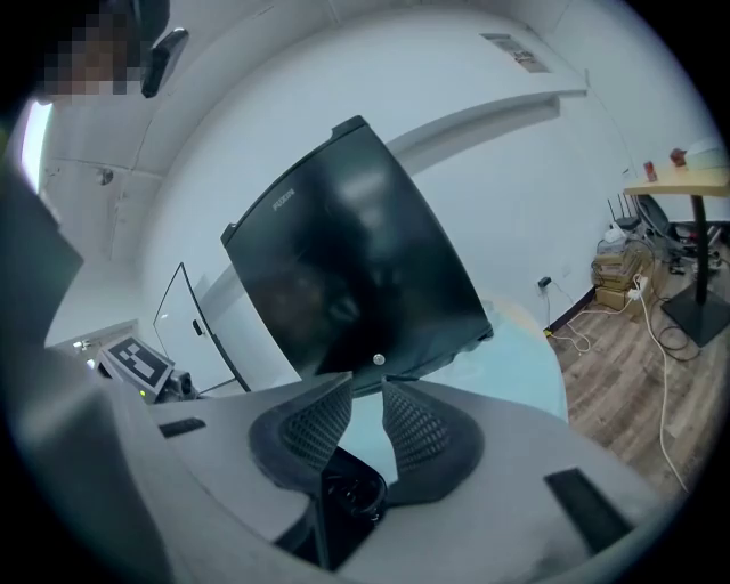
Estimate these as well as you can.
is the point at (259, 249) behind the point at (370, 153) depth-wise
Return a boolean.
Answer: true
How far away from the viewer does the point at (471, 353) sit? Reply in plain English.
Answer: It's 269 mm away.
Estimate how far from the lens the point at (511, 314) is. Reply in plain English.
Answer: Its depth is about 284 mm.
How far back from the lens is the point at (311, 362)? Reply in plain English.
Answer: Maybe 336 mm.
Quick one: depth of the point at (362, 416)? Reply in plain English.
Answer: Approximately 279 mm.
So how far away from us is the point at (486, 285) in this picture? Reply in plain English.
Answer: I'd say 864 mm.
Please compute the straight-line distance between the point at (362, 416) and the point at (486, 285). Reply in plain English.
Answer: I'd say 945 mm.
